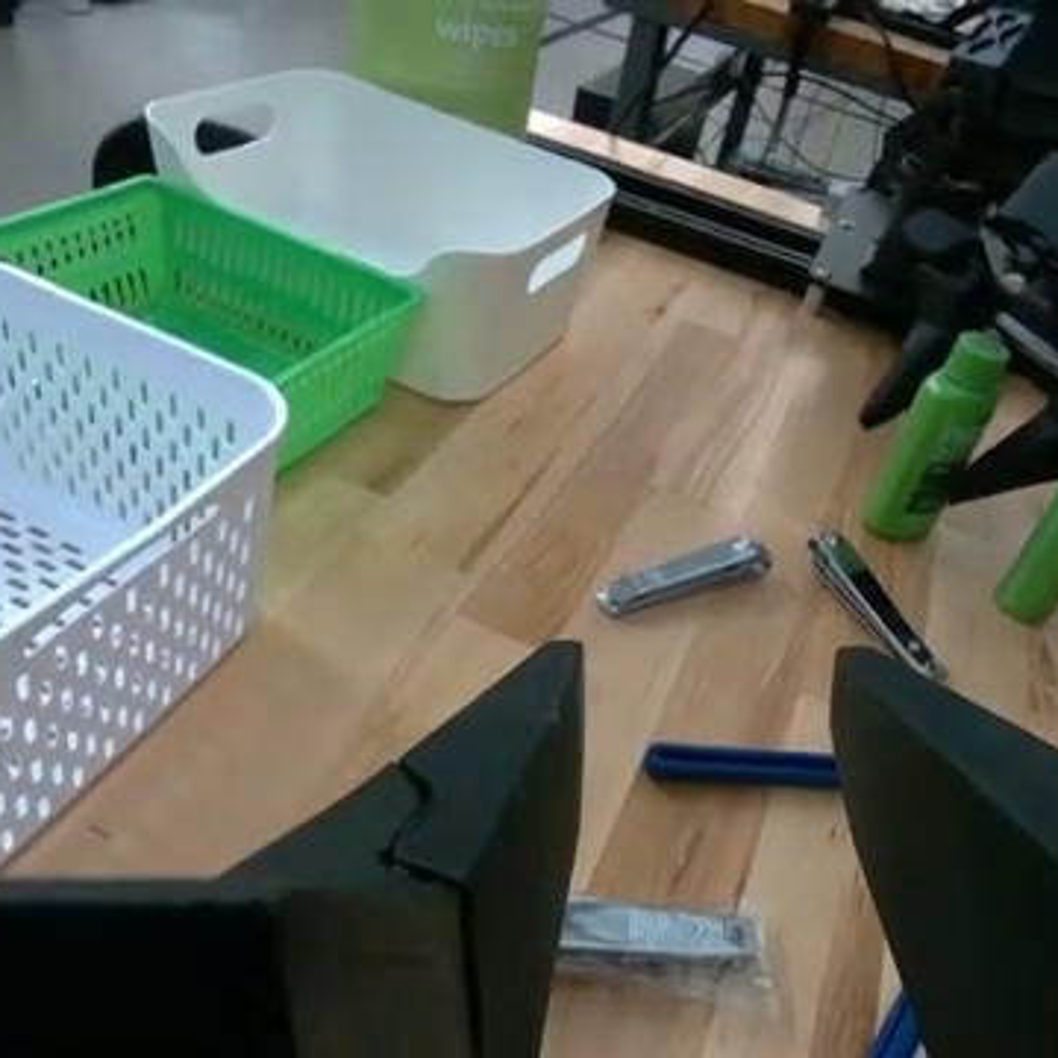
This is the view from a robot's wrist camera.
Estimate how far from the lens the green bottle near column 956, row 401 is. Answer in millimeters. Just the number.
399
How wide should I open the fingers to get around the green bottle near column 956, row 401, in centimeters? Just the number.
3.3
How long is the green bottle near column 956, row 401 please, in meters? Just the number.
0.100
